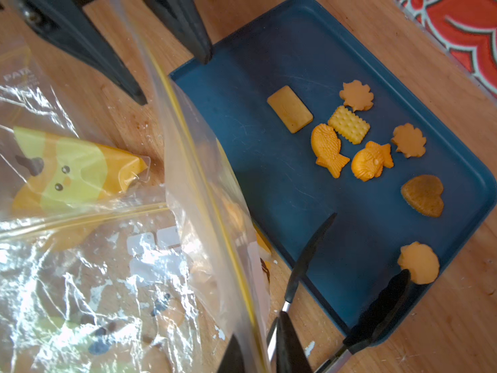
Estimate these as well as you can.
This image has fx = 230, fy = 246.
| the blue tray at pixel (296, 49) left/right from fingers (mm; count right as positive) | 43 |
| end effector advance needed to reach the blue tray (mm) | 315 |
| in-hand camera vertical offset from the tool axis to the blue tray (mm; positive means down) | -119 |
